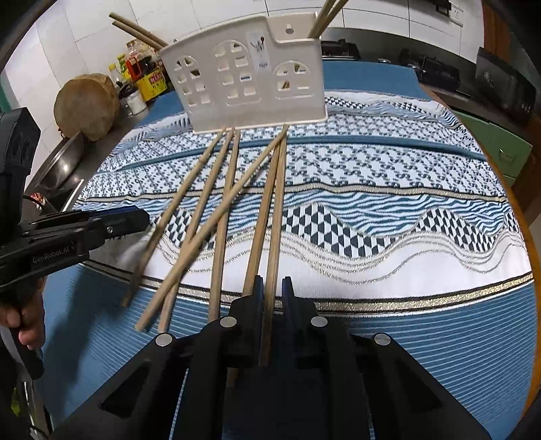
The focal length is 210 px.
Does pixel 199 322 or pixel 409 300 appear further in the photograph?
pixel 199 322

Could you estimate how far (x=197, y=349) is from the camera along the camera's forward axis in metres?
0.065

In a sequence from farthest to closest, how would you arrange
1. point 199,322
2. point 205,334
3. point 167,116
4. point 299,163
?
point 167,116
point 299,163
point 199,322
point 205,334

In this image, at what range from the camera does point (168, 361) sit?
5.7 centimetres

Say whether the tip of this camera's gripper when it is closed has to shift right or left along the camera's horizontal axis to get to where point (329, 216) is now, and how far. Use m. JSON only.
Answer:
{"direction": "right", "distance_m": 0.045}

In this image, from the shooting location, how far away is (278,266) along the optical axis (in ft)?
0.474

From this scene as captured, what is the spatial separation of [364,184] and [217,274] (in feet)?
0.468

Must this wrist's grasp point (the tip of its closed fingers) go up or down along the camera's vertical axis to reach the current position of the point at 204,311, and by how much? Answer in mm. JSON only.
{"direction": "down", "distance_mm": 22}

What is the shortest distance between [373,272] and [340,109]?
0.228 meters

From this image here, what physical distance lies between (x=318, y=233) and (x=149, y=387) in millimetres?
139

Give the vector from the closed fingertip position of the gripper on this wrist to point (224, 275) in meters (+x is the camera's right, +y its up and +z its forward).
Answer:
(-0.034, 0.004, 0.019)

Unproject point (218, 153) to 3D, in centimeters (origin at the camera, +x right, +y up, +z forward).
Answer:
(-6.2, 9.3, 23.3)

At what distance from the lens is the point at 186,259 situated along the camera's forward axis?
15.7 centimetres

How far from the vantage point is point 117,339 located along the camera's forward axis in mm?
131

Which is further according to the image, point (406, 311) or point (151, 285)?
point (151, 285)

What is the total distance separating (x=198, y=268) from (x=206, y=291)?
0.068ft

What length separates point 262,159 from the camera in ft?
0.655

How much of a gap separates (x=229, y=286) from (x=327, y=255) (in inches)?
2.86

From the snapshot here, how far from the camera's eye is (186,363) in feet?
0.217

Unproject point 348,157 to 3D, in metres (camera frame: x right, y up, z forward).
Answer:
(0.078, 0.072, 0.187)

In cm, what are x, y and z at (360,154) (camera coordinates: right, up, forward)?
(9.0, 7.5, 18.4)

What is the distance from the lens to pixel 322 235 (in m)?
0.149

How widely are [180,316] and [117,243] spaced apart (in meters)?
0.129

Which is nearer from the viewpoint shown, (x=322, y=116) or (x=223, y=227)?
(x=223, y=227)

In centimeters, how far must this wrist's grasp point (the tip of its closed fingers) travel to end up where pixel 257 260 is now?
2.6

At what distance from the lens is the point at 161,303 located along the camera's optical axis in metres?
0.143

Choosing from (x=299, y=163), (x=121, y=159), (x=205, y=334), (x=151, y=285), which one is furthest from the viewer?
(x=121, y=159)
